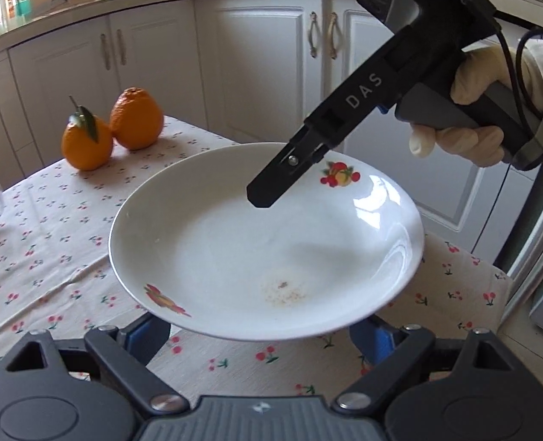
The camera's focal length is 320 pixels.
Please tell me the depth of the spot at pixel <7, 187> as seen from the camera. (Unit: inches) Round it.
It's 33 in away.
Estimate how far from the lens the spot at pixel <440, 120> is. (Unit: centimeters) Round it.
That's 18 cm.
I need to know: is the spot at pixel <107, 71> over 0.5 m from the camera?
yep
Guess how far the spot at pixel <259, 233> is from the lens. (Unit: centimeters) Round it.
I'd estimate 20 cm.
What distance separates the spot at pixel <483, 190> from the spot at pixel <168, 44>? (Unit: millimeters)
The distance is about 1223 mm.
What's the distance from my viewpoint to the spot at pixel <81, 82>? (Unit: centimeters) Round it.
The depth is 91 cm.
